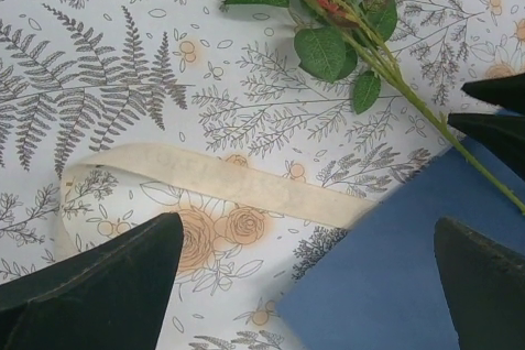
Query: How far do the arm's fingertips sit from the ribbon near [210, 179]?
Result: about 152 millimeters
